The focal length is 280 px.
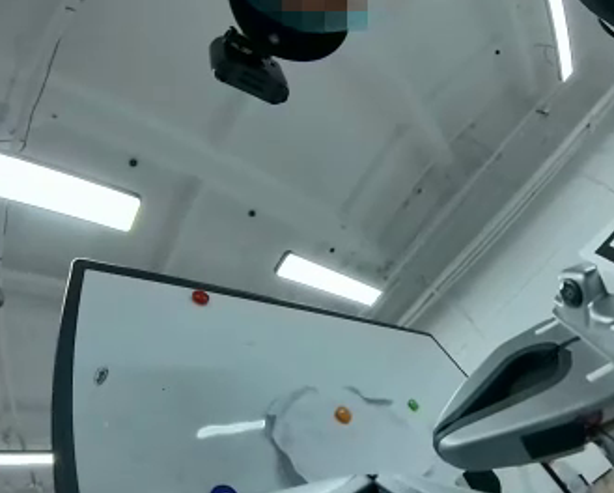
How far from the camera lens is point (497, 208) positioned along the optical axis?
11.610ft

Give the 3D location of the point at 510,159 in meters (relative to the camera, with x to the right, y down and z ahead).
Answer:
(2.701, -1.373, 3.376)

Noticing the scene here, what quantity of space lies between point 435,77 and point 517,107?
164.5 cm

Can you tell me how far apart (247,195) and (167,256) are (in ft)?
3.126

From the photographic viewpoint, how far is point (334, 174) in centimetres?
309.6

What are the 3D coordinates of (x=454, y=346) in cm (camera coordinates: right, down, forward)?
(199.0, 129.0, 329.2)

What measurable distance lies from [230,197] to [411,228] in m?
2.542

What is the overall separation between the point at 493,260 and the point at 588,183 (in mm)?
1747

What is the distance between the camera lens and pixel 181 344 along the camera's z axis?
1.244 ft

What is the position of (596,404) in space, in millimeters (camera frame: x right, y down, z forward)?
(123, 59, 68)

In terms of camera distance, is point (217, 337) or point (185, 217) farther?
point (185, 217)

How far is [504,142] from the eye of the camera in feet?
10.824

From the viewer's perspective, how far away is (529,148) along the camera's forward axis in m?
3.286

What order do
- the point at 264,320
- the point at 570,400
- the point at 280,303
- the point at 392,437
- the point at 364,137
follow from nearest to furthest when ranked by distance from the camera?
the point at 570,400, the point at 392,437, the point at 264,320, the point at 280,303, the point at 364,137

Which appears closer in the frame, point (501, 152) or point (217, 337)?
point (217, 337)

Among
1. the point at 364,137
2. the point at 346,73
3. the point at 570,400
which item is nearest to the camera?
the point at 570,400

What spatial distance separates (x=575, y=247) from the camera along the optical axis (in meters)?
2.644

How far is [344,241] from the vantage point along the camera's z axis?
3.590m

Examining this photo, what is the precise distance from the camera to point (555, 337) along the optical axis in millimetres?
123

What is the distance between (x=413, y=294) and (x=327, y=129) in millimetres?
2536

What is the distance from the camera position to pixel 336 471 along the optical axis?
0.286 m

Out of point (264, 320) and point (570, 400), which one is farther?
point (264, 320)

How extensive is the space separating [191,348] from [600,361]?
1.439ft
